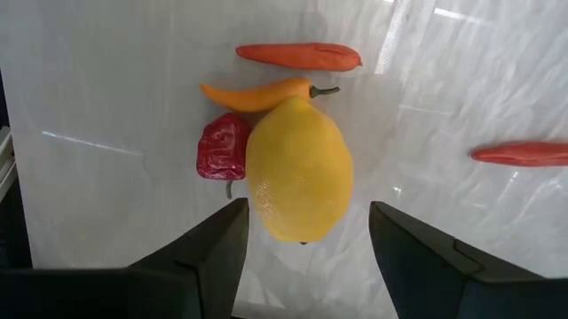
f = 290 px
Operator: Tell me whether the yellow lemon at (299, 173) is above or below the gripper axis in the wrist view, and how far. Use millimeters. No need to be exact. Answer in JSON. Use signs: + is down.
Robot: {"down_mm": -14}
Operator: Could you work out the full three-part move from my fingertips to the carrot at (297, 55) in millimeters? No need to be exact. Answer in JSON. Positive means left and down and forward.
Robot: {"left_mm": 5, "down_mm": -55, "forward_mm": 41}
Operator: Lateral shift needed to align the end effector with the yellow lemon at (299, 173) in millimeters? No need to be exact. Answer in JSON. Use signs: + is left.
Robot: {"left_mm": 5}
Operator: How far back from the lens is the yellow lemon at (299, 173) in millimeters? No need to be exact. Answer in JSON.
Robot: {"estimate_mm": 107}
